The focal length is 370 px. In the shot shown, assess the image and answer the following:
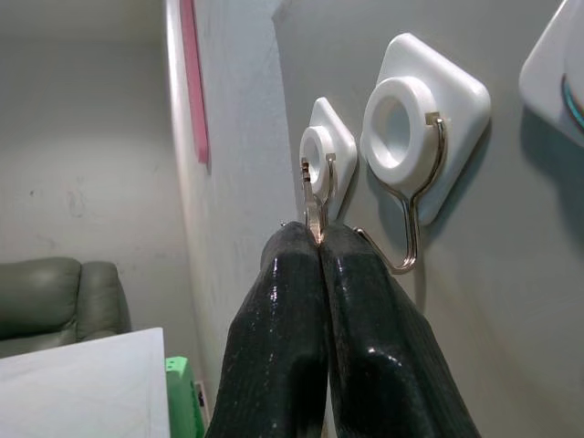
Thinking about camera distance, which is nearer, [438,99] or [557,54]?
[557,54]

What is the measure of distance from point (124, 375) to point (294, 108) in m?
0.78

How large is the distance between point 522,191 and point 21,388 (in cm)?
103.4

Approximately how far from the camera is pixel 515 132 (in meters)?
0.08

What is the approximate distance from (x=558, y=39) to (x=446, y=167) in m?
0.04

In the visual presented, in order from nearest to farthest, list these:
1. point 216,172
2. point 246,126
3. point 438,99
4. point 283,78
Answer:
point 438,99
point 283,78
point 246,126
point 216,172

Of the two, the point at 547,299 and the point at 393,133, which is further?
the point at 393,133

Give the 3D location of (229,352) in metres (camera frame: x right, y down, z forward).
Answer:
(-0.010, 0.022, 0.060)

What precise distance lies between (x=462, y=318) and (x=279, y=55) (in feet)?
0.58

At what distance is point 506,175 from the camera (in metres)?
0.08

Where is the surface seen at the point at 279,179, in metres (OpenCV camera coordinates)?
(-0.008, -0.024, 0.240)

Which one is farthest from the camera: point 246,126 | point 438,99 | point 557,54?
point 246,126

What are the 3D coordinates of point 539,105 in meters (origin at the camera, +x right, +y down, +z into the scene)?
(0.044, -0.020, 0.065)

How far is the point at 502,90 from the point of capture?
3.01 inches

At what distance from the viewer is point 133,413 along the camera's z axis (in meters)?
0.59

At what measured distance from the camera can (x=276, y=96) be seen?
0.23 meters

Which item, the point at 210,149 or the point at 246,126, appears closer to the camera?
the point at 246,126

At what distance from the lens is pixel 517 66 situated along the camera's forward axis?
0.236 ft

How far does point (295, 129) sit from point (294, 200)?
0.04 meters

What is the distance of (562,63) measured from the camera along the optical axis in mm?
61

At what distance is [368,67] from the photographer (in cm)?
12.2

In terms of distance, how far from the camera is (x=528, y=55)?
7.0 cm
